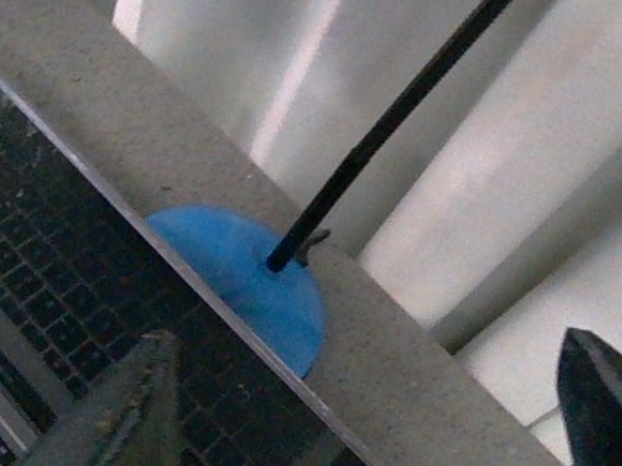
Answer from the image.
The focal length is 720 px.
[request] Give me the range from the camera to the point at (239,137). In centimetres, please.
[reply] Around 55.9 cm.
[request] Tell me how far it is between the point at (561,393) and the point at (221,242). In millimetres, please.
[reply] Around 354 mm.
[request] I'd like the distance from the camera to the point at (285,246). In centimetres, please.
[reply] Around 42.7 cm.
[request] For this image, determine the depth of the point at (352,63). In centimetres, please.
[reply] Around 44.7 cm.
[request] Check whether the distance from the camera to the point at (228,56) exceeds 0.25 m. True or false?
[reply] True.
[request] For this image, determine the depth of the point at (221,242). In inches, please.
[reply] Around 17.6 in.
